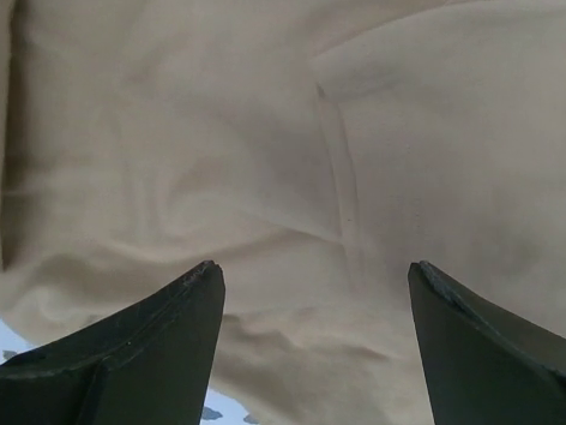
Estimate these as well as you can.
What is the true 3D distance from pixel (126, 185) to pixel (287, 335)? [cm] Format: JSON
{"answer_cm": 11.3}
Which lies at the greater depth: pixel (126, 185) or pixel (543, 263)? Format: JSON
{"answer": "pixel (126, 185)"}
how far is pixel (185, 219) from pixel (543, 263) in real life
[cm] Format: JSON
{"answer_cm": 16.8}
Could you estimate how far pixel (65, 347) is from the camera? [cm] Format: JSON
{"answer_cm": 8.4}
